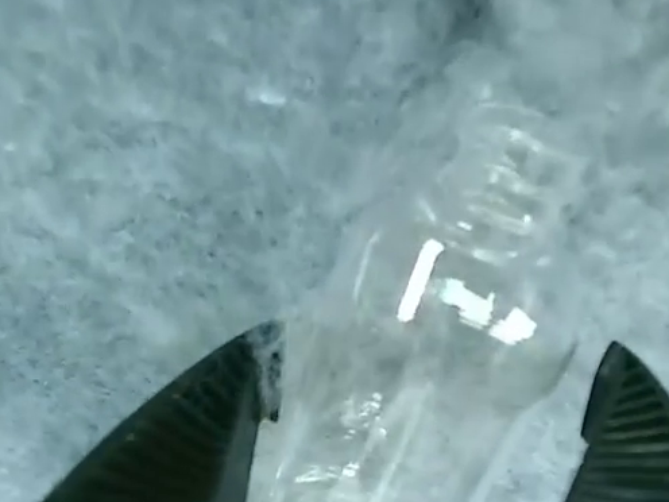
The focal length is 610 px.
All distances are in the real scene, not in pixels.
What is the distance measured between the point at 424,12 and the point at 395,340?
6.4 cm

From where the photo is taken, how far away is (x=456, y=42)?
0.100 m

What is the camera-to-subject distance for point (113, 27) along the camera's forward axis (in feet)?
0.342

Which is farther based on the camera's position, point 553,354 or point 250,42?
point 553,354

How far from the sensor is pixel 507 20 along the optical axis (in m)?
0.097

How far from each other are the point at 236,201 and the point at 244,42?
0.031 m

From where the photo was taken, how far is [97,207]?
123 millimetres

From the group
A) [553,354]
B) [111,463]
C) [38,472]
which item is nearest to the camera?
[111,463]

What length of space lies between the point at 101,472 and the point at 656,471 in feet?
0.253

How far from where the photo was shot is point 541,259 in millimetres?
121

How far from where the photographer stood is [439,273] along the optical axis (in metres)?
0.124

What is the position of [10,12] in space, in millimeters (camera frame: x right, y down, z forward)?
(-56, -41, 104)

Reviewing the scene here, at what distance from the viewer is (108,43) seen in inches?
4.16

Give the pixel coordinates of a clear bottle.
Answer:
[456, 296]

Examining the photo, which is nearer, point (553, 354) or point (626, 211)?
point (626, 211)

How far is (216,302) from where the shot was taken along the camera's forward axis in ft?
0.440

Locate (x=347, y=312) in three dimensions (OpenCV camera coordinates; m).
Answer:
(0.003, 0.013, 0.127)

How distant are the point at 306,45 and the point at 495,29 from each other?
3.1cm
